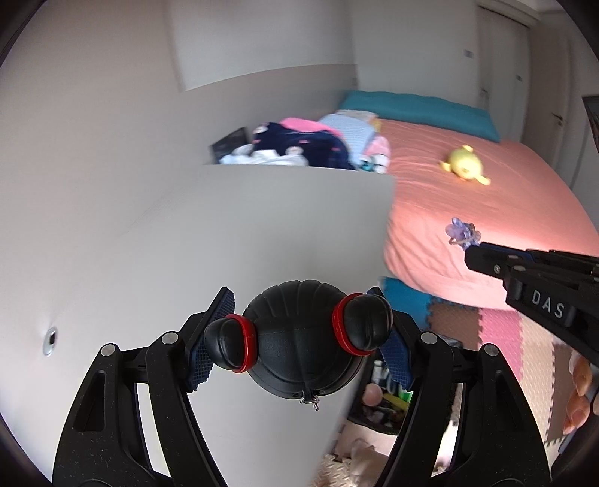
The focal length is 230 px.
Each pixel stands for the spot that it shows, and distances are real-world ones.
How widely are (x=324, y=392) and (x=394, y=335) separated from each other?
3.5 cm

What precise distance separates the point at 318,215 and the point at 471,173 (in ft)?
3.113

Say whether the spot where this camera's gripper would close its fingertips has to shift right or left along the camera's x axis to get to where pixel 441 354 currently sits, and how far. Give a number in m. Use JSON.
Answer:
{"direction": "right", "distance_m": 0.048}

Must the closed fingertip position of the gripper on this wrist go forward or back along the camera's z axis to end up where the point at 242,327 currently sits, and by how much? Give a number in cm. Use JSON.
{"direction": "back", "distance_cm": 5.4}

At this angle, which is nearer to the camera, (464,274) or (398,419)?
(398,419)

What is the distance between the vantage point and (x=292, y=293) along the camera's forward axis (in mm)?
92

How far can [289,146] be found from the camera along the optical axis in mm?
649

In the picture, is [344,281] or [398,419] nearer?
[344,281]

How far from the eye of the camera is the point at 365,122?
3.458 feet

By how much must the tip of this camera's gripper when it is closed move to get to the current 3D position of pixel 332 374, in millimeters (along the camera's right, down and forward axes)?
(12, 15, -56)

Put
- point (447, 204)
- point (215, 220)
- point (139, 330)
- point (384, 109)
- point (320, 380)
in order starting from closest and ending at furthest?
point (320, 380) → point (139, 330) → point (215, 220) → point (447, 204) → point (384, 109)

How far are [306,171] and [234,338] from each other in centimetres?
42.0

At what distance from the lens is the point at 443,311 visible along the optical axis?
909 millimetres

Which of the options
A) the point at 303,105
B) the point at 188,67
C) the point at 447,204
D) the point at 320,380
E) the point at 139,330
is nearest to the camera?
the point at 320,380

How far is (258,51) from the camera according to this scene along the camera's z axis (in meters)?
0.636

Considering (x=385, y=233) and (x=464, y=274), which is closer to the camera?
(x=385, y=233)

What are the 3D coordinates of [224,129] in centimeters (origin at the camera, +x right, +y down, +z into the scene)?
(-23.1, -33.6, 61.2)

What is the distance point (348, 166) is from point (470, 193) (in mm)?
608

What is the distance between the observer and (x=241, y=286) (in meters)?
0.264

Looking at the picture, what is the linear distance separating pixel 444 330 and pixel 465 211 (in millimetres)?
533

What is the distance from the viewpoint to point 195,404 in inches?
6.42

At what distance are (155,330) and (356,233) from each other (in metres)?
0.290

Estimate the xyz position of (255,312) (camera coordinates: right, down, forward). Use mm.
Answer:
(-18, 29, 90)

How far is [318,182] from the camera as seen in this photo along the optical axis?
0.415 meters

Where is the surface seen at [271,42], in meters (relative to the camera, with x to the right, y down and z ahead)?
(-0.118, -0.810, 0.685)

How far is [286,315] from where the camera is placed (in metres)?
0.084

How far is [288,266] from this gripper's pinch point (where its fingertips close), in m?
0.149
